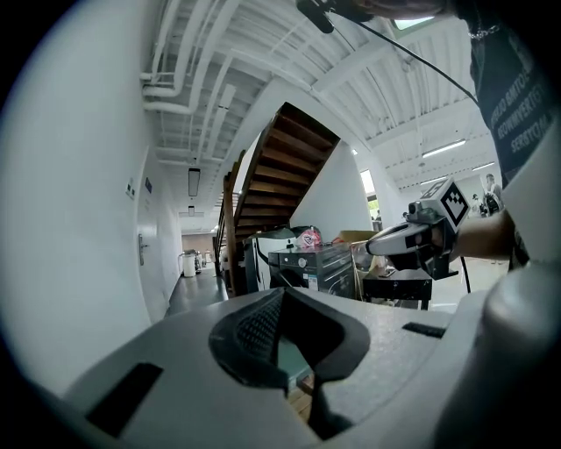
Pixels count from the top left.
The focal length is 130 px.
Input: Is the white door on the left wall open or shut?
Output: The white door on the left appears to be shut.
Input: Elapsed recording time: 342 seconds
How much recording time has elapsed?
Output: 342 seconds
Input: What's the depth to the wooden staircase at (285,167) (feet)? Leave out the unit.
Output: 6.8
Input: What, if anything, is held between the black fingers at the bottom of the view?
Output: Nothing appears to be held, as there is an open gap between the black fingers.
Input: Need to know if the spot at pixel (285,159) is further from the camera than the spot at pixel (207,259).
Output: no
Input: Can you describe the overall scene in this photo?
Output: This is a wide-angle view of a bright indoor space with white walls, exposed white ceiling pipes and a brown staircase seen from below. Black gripper fingers are in the foreground, and a person on the right has a hand at a device bearing a square black-and-white marker. Dark equipment and assorted items sit in the middle, with a corridor running back on the left.
